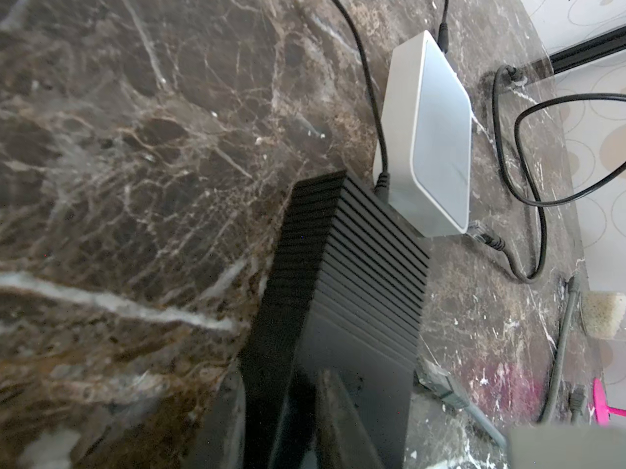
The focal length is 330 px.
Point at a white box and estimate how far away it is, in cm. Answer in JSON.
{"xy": [428, 109], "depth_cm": 18.7}
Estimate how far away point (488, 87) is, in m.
0.350
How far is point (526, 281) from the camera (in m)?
0.320
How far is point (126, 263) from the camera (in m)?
0.093
